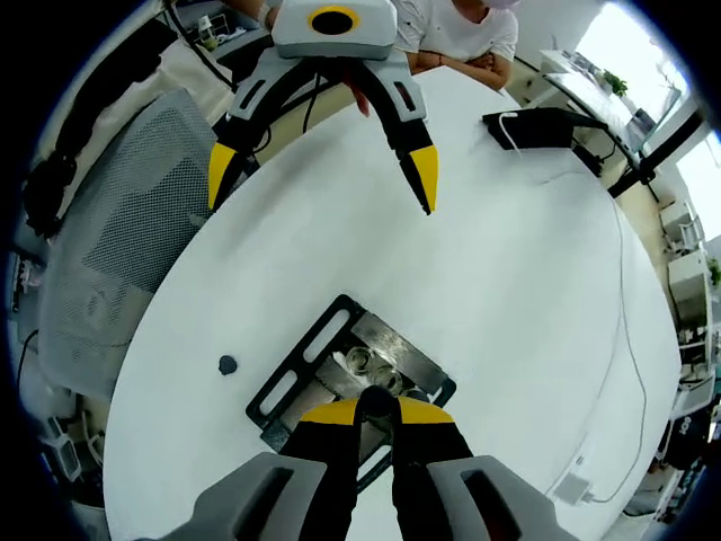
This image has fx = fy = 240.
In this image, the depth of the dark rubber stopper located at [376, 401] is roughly 118 mm.
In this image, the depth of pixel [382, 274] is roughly 219 mm.
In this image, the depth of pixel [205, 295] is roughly 205 mm.
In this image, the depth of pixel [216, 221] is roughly 224 mm.
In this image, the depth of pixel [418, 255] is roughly 225 mm.
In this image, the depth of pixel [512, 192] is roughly 252 mm.
